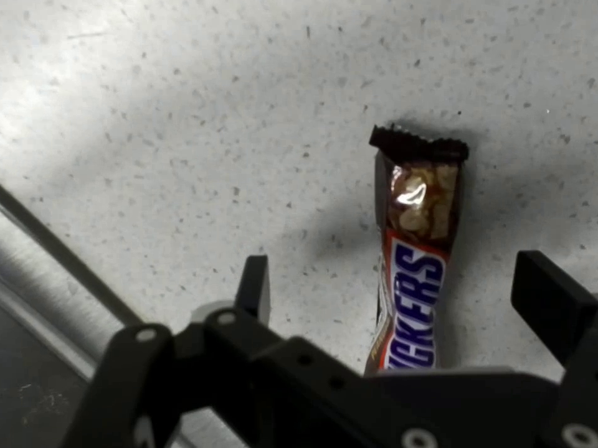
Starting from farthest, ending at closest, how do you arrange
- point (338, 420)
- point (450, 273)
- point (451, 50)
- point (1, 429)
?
point (1, 429) → point (450, 273) → point (451, 50) → point (338, 420)

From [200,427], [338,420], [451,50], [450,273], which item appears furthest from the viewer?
[200,427]

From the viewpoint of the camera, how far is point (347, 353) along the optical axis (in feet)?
0.681

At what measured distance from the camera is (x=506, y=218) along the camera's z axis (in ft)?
0.586

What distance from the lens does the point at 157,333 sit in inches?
4.26

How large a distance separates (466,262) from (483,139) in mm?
51

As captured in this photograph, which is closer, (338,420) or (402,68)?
(338,420)

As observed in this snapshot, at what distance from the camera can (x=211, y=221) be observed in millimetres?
185

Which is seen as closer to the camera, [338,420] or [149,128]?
[338,420]

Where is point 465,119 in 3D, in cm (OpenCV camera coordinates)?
(6.1, -3.8, 16.4)

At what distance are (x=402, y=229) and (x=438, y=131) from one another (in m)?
0.040

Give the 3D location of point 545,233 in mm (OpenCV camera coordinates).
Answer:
(98, 4, 180)

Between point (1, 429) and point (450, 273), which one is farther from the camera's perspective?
point (1, 429)

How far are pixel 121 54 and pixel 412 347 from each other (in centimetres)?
15.0

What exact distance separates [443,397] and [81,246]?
0.160 metres

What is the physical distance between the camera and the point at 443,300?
0.194m

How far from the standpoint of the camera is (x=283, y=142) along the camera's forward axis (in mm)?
170

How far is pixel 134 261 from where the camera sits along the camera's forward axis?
0.636ft

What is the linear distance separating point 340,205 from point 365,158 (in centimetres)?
2.1

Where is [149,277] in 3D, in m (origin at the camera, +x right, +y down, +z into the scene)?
(-0.064, 0.023, 0.196)

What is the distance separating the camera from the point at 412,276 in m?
0.161

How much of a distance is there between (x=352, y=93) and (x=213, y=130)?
53 millimetres

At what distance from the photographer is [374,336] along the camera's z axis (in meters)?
0.203
